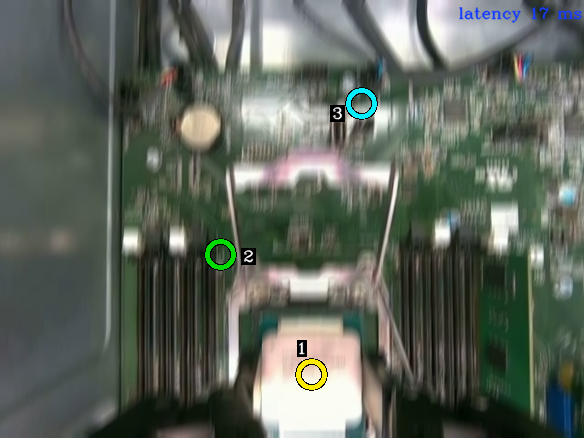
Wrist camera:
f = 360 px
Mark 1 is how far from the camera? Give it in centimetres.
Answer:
Roughly 15.4 centimetres.
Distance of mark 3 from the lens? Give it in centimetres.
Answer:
Roughly 17.5 centimetres.
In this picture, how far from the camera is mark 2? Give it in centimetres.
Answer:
Roughly 17.3 centimetres.
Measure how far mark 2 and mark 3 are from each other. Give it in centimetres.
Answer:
Roughly 10.0 centimetres.
